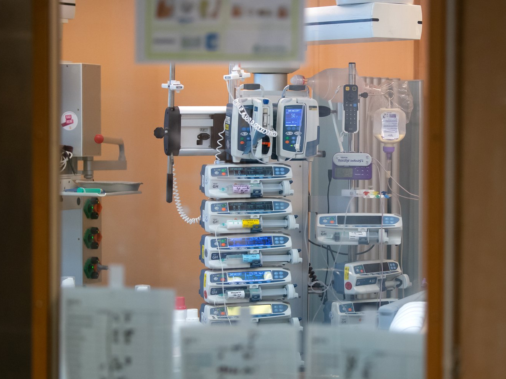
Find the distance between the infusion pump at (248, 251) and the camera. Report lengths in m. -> 2.7 meters
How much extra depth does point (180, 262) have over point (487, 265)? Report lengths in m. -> 1.8 meters
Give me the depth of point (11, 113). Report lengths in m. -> 1.5 meters
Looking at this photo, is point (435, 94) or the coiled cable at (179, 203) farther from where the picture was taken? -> the coiled cable at (179, 203)
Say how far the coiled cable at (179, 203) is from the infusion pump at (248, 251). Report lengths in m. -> 0.5 meters
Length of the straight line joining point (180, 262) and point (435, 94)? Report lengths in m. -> 2.0 meters
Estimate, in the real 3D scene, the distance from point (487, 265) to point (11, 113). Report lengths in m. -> 0.9 meters
